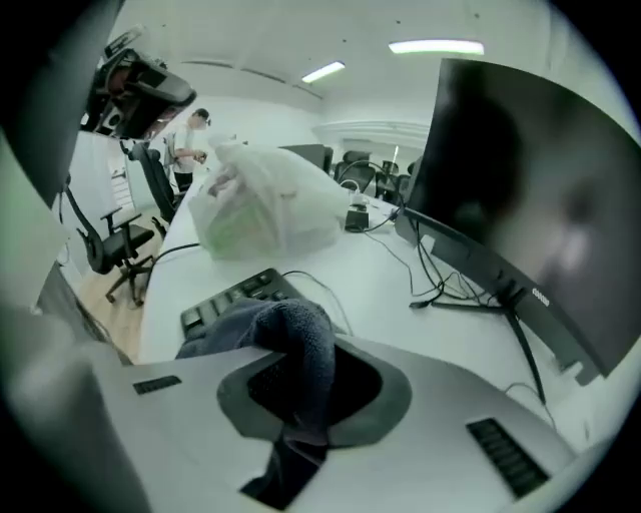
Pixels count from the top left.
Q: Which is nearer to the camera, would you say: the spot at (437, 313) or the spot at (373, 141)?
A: The spot at (437, 313), by the look of it.
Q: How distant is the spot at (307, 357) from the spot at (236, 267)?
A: Roughly 206 mm.
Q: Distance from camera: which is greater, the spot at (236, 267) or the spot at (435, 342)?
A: That would be the spot at (236, 267).
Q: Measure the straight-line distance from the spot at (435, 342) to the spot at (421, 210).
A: approx 236 mm
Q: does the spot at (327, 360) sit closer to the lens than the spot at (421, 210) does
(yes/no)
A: Yes
